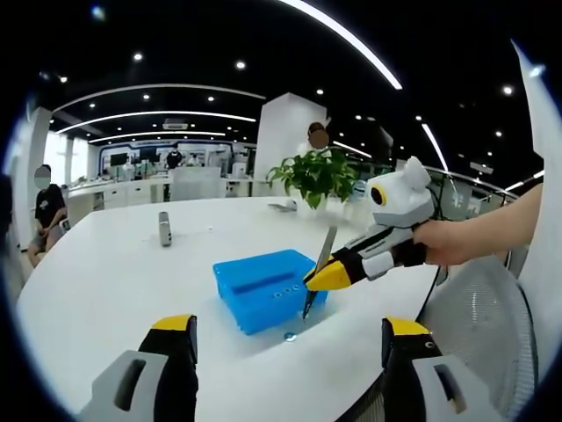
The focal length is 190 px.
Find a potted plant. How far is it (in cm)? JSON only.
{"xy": [320, 175], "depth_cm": 71.9}
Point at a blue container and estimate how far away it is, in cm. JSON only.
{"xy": [262, 289], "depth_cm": 31.0}
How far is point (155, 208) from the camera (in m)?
0.74
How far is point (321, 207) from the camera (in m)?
0.81
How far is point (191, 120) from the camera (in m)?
3.94
